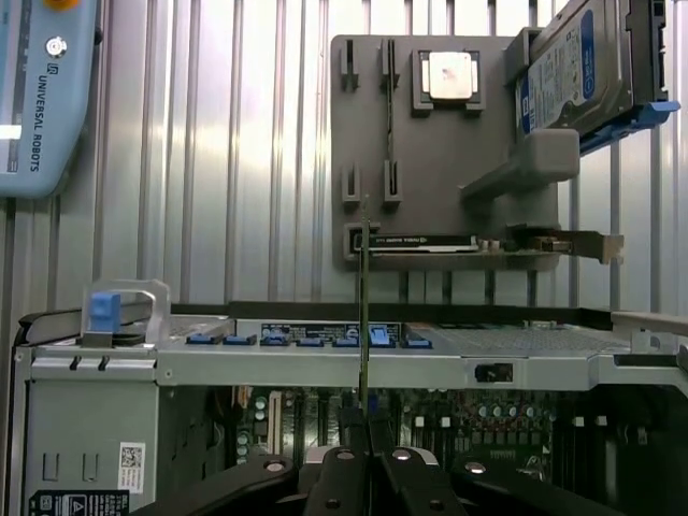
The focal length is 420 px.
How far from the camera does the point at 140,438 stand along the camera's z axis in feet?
0.707

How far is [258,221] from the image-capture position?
15.13 inches

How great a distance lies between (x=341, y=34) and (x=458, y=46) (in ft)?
0.357

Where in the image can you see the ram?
[363,321]

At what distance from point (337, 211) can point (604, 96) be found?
21.4 centimetres

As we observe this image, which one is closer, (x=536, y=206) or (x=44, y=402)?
(x=44, y=402)

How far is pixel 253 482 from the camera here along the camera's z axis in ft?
0.302

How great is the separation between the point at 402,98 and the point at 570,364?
0.883ft

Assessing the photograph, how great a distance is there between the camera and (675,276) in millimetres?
397

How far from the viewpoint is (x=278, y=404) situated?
13.84 inches

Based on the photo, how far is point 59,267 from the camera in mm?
375

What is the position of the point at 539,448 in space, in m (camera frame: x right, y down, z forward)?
(0.171, 0.162, 0.365)

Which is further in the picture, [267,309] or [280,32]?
[280,32]

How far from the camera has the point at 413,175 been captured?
382 millimetres

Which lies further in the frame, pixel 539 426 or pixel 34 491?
pixel 539 426

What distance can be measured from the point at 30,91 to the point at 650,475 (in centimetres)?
57.9

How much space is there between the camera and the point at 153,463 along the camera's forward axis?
0.216 metres

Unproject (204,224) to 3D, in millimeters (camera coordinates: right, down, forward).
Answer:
(-125, -35, 383)
